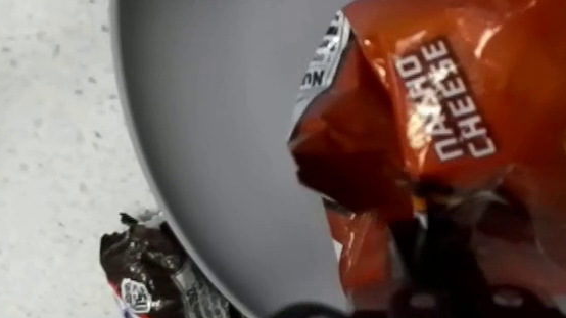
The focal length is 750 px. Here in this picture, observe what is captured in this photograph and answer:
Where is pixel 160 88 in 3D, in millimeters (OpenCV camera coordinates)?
(-34, -20, 211)

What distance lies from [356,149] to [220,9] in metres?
0.076

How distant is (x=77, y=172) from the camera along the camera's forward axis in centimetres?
24.2

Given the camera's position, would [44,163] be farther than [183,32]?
Yes

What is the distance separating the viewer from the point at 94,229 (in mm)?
253

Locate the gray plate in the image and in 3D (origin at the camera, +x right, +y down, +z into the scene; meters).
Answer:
[239,32], at (-0.012, -0.035, 0.207)

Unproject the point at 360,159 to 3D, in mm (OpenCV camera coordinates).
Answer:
(15, 0, 147)

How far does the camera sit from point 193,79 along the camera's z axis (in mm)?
213

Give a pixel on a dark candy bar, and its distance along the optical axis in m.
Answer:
(169, 289), 0.230 m

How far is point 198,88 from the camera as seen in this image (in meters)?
0.214

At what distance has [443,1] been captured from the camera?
0.453 feet

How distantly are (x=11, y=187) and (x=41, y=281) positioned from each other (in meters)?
0.040

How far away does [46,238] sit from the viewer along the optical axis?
25.7 cm

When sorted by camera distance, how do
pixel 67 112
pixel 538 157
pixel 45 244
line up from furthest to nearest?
pixel 45 244 → pixel 67 112 → pixel 538 157

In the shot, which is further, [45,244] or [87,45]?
[45,244]

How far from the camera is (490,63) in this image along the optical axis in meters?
0.134

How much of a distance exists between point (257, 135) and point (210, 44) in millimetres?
30

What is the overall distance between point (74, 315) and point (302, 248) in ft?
0.318

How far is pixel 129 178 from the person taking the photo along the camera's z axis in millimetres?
241
